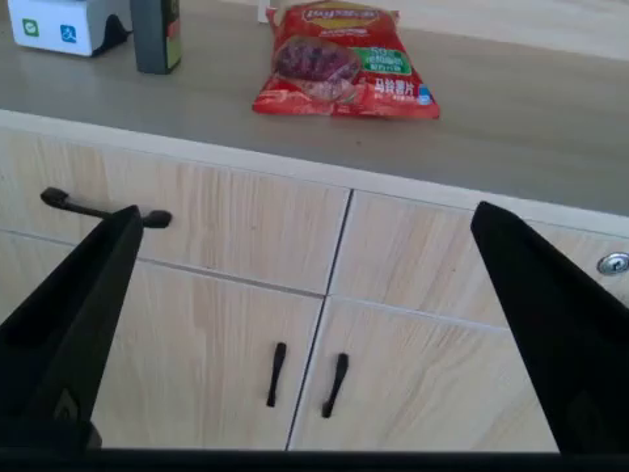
measured depth of the drawers at x=215, y=224 ... 39.4 cm
the spot at pixel x=258, y=290 depth value ... 45.1 cm
real distance the drawers at x=215, y=224 to the spot at pixel x=523, y=426 ... 51.6 cm
depth order the spot at pixel x=384, y=437 vs the spot at pixel x=312, y=315 - farther ... the spot at pixel x=384, y=437
the spot at pixel x=427, y=388 camera depth ... 56.6 cm
viewer distance to the spot at pixel x=313, y=222 ... 38.6 cm
